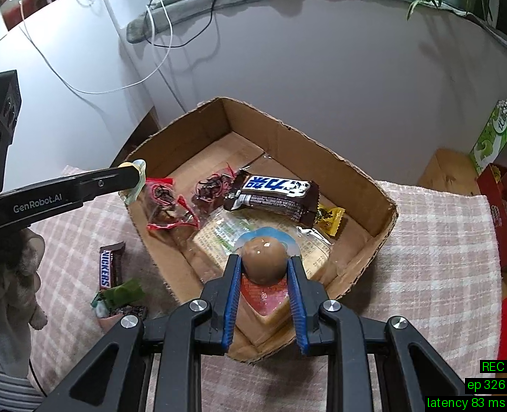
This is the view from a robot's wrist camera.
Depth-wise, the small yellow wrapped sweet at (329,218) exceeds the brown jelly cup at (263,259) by 8.9 cm.
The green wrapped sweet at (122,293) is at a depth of 20.6 cm.
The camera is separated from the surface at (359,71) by 44.4 cm.
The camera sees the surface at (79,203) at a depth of 11.0 cm.
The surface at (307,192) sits 17.4 cm from the camera.
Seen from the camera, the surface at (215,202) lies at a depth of 22.9 cm.
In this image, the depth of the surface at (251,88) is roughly 57.6 cm.
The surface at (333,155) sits 18.9 cm from the camera.
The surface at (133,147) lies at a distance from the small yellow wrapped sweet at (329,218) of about 82.1 cm.
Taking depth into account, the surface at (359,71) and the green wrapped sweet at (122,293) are 63.3 cm apart.
